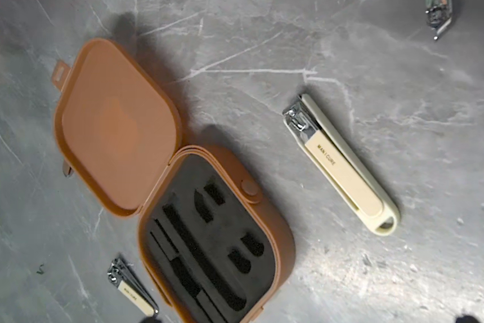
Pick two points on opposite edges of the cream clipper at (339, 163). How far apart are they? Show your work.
True size ≈ 8.7 cm
Edge pixels: (292, 103), (392, 231)
Size in pixels = √((392 - 292)² + (231 - 103)²) = 162 px
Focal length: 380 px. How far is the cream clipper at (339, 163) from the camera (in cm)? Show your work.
Depth = focal length · true size / size in pixels = 380 · 8.7 / 162 = 20.4 cm
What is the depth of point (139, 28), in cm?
28.8
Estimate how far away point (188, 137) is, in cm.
27.5
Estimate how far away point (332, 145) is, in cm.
20.8
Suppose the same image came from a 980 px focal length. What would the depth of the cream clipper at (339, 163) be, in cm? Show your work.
Depth = focal length · true size / size in pixels = 980 · 8.7 / 162 = 52.6 cm
